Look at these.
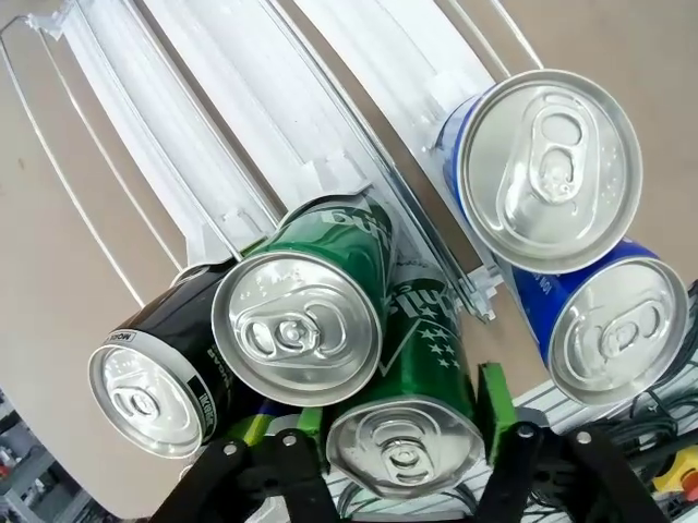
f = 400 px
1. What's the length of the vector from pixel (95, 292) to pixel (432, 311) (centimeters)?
29.4 cm
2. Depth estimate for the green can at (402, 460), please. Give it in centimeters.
11.1 cm
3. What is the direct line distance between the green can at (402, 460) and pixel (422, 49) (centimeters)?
20.2 cm
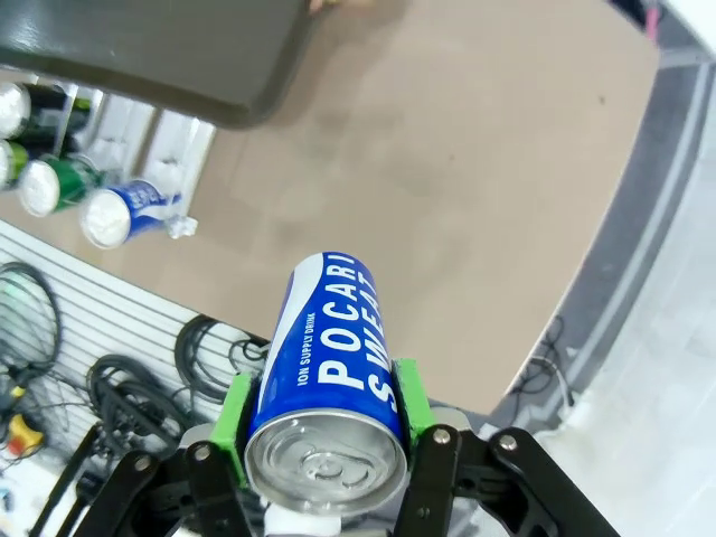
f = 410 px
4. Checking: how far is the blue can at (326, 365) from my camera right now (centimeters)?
11.9 cm
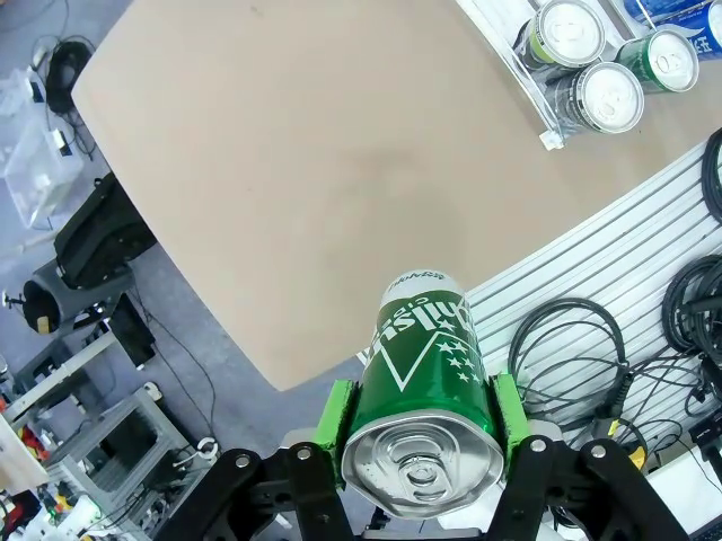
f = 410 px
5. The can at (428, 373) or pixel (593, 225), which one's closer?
the can at (428, 373)
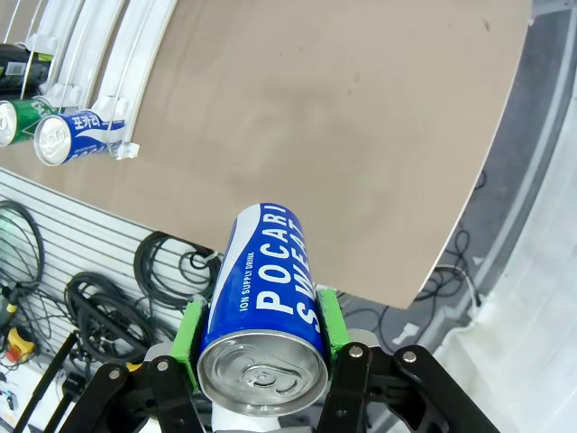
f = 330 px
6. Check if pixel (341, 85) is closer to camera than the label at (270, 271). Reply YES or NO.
NO
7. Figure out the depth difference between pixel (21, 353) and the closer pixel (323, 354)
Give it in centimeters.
51.8 cm
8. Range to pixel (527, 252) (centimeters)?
129.7 cm
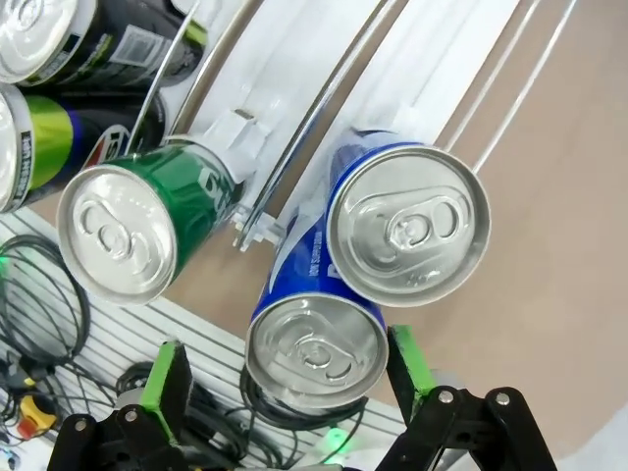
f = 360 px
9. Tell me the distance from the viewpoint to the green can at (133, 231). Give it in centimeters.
10.7 cm
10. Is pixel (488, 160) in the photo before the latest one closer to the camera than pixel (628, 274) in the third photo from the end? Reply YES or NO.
NO
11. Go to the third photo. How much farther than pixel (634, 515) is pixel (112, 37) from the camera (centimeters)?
38.3 cm
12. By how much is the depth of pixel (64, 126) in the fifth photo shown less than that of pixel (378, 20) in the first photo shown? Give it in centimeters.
8.0 cm
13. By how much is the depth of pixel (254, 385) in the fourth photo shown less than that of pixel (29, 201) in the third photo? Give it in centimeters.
152.7 cm
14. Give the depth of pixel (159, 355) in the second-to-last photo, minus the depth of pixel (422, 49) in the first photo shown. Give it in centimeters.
-9.9 cm
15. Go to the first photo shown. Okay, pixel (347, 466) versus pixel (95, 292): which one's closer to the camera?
pixel (347, 466)
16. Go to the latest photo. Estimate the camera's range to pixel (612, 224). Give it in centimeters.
24.3 cm
